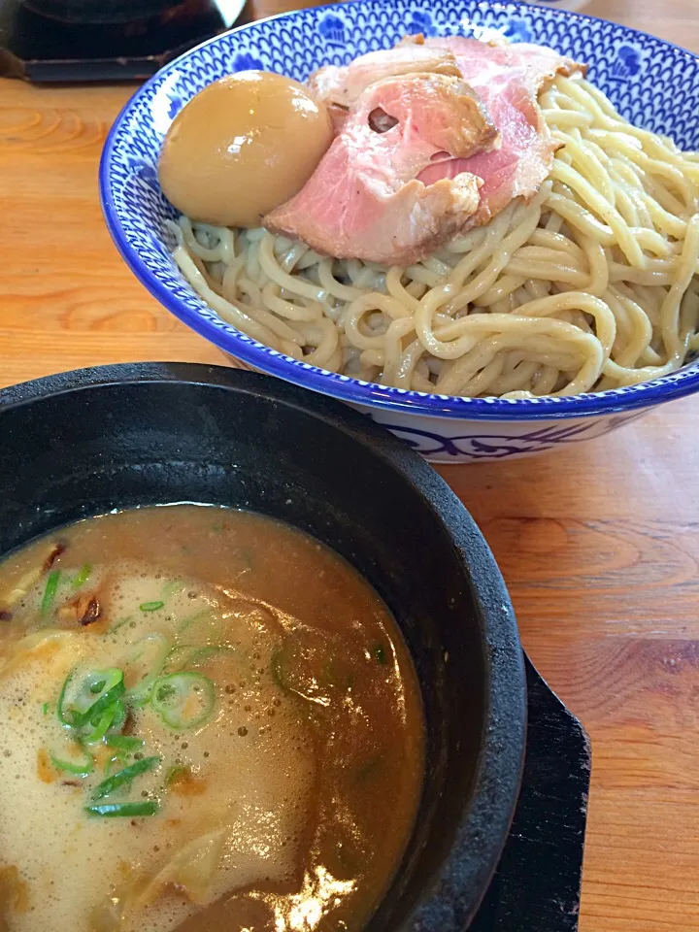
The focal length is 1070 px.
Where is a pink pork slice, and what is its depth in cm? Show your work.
Location: (387, 173)
Opposite edges: (316, 249), (473, 93)
Apparent size = √((473 − 316)² + (249 − 93)²) = 221 px
Real size ≈ 6.8 cm
Distance = focal length × real size / apparent size = 1070 × 6.8 / 221 = 32.9 cm
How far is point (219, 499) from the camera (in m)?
0.303
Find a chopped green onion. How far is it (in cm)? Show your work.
Location: (123, 809)
Opposite edges: (85, 811), (159, 807)
Apparent size = √((159 − 85)² + (811 − 807)²) = 74 px
Real size ≈ 1.7 cm
Distance = focal length × real size / apparent size = 1070 × 1.7 / 74 = 24.6 cm
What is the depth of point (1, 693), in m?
0.266
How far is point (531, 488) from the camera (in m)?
0.336
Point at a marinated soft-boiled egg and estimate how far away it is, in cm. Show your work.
Location: (243, 149)
Opposite edges: (169, 199), (316, 100)
Apparent size = √((316 − 169)² + (199 − 100)²) = 177 px
Real size ≈ 5.5 cm
Distance = focal length × real size / apparent size = 1070 × 5.5 / 177 = 33.2 cm
